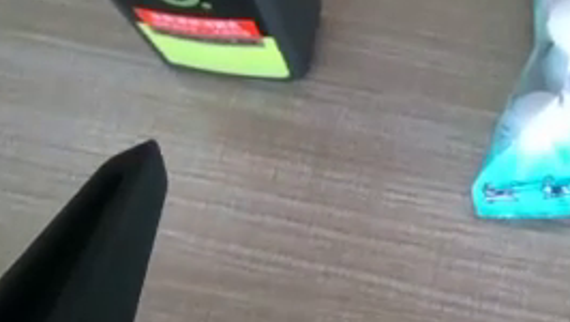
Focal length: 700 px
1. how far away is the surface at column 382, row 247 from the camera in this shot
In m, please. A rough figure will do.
Around 0.26 metres.
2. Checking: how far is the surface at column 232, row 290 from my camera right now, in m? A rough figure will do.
Around 0.27 metres.
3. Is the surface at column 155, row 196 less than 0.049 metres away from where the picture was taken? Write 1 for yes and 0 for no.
0
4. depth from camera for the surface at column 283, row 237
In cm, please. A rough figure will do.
Around 27 centimetres.
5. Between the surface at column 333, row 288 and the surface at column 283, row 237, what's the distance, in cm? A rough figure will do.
Around 3 centimetres.
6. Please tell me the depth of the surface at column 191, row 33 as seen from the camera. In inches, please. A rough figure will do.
Around 10 inches.
